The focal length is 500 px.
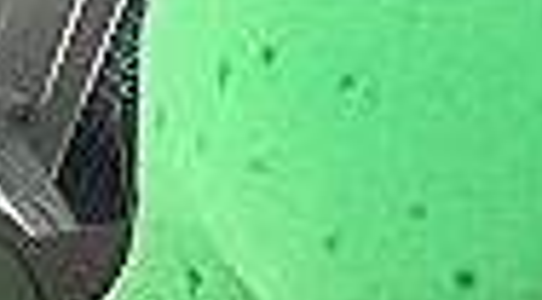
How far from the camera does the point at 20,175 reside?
1059 millimetres

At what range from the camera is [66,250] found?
247mm

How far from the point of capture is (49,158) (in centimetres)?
120.4

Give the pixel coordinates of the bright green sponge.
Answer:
(446,89)

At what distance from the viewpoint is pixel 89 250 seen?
25.4 cm
